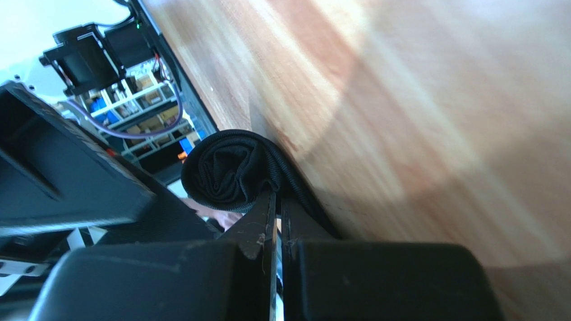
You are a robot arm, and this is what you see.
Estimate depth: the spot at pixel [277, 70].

Maybe 92 millimetres.

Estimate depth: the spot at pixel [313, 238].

Around 83 millimetres.

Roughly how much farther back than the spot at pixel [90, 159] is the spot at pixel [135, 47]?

Roughly 327 millimetres.

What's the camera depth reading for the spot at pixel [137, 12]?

444 millimetres from the camera.

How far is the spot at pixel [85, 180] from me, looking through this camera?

Close to 113 millimetres.

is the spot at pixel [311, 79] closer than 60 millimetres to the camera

no

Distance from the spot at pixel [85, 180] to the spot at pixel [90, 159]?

9 millimetres

